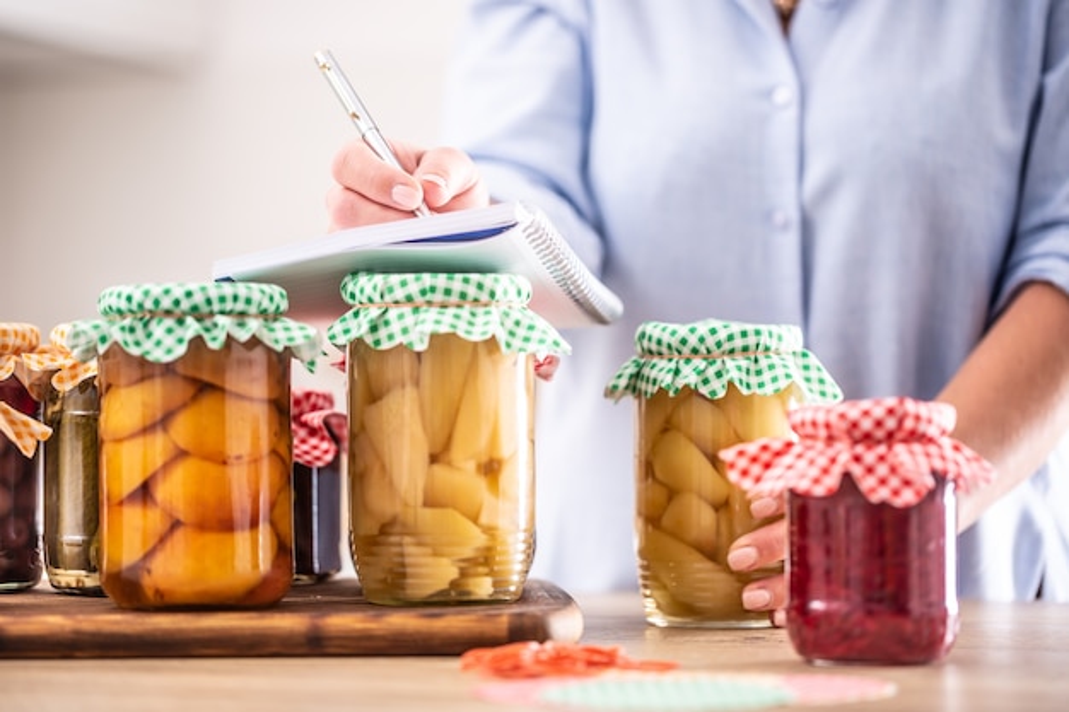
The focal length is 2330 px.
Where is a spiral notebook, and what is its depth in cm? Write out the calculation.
Location: (436, 253)
Opposite edges: (217, 260), (617, 297)
Apparent span = √((617 − 217)² + (297 − 260)²) = 402 px
True span ≈ 19.3 cm
Depth = focal length × true span ÷ apparent span = 2330 × 19.3 ÷ 402 = 111.9 cm
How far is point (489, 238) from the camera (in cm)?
109.0
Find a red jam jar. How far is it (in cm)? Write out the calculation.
Location: (868, 528)
Opposite edges: (854, 402), (882, 661)
Apparent span = √((882 − 854)² + (661 − 402)²) = 261 px
True span ≈ 11.1 cm
Depth = focal length × true span ÷ apparent span = 2330 × 11.1 ÷ 261 = 99.1 cm
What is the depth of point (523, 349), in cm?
109.4
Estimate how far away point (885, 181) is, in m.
1.499
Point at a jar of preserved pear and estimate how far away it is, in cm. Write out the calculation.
Location: (441, 434)
Opposite edges: (441, 274), (441, 601)
Apparent span = 601 − 274 = 327 px
True span ≈ 15.4 cm
Depth = focal length × true span ÷ apparent span = 2330 × 15.4 ÷ 327 = 109.7 cm
